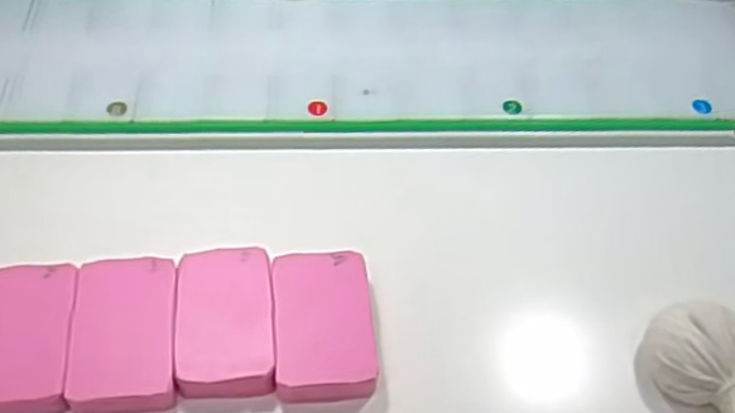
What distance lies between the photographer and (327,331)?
367 mm

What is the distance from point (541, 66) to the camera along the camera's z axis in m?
0.499

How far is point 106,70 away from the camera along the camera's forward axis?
47.9 cm

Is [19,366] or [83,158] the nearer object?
[19,366]

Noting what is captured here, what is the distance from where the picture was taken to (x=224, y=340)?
366mm

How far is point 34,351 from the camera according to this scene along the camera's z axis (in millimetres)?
355

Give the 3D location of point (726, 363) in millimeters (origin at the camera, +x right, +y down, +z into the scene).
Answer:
(160, 70, 360)

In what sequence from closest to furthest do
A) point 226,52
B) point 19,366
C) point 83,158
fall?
1. point 19,366
2. point 83,158
3. point 226,52

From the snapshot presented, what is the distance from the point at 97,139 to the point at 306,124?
118mm

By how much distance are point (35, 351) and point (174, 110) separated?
0.543 ft

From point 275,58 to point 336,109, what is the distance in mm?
56

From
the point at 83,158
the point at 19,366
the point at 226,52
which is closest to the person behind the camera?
the point at 19,366

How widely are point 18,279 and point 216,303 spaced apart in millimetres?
95

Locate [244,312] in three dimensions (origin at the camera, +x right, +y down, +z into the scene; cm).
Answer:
(-5.7, 4.9, 37.5)

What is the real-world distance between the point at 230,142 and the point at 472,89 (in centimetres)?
14.8

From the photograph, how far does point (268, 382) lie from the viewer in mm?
358

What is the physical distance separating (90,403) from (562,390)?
1.854 ft

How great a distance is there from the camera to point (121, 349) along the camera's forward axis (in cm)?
36.0

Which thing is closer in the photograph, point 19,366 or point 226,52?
point 19,366

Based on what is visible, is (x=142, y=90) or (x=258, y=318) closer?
(x=258, y=318)

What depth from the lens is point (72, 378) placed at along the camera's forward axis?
350 millimetres

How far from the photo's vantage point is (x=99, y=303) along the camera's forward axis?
374 millimetres

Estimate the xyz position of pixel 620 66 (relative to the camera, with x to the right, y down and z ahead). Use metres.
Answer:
(0.158, -0.088, 0.507)
